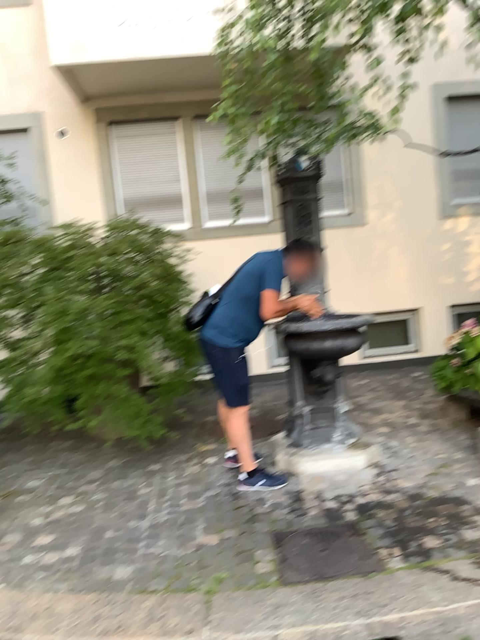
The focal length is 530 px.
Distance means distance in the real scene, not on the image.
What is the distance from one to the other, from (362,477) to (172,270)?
2156mm

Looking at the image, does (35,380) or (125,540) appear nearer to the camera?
(125,540)

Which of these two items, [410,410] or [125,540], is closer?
[125,540]

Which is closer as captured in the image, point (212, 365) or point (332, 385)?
point (212, 365)

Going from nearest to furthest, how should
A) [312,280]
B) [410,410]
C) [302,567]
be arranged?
1. [302,567]
2. [312,280]
3. [410,410]

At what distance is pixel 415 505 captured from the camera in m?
2.98

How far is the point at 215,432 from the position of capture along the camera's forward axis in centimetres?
451

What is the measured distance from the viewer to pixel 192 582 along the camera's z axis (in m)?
2.44

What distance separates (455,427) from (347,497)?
55.1 inches

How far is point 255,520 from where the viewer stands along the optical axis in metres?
2.99

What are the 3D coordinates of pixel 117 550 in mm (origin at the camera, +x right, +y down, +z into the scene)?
(-645, 1212, 2793)

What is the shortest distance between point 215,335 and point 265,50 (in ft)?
5.37

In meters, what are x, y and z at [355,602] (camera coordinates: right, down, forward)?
(0.48, 1.19, 2.23)

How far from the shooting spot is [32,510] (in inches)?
133

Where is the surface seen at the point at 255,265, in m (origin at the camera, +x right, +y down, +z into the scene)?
(0.08, -0.31, 3.15)

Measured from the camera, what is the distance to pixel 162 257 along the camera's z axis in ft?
14.4

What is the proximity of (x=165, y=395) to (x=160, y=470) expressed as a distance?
0.64m

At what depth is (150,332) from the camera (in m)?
4.16

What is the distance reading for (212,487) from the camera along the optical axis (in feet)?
11.3

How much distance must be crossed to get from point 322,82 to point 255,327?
1.45 meters

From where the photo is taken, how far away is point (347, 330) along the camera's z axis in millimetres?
3201

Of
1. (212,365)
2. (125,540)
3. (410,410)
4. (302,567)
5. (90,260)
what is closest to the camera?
(302,567)

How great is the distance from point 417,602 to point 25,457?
3.27 m
